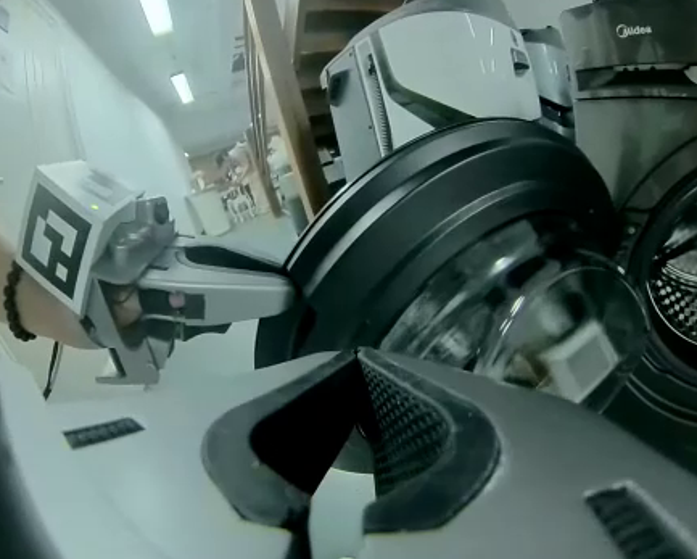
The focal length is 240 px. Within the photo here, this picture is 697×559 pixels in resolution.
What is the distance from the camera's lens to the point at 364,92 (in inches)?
23.59

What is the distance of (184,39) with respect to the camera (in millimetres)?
1547

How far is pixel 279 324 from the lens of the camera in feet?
0.599

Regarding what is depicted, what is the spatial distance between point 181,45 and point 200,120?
4.453 feet

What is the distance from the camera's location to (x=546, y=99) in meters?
0.685

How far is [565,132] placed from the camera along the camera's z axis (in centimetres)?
70.8

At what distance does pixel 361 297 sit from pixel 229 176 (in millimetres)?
3799

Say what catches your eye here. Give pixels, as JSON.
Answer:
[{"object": "glass bowl", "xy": [549, 302]}]

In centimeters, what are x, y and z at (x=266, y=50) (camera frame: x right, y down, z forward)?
(-48.5, -125.0, 95.4)

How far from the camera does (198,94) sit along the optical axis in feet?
8.831

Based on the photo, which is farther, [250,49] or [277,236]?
[277,236]

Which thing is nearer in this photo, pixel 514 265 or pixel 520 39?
pixel 514 265

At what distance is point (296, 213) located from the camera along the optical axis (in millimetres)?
1772

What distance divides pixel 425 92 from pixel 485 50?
0.183 meters

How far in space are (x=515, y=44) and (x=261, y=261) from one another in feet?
2.742

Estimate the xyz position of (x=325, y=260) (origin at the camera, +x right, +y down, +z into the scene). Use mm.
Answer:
(-15, -13, 161)

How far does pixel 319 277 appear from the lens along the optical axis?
16.3cm

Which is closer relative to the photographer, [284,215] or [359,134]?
[359,134]
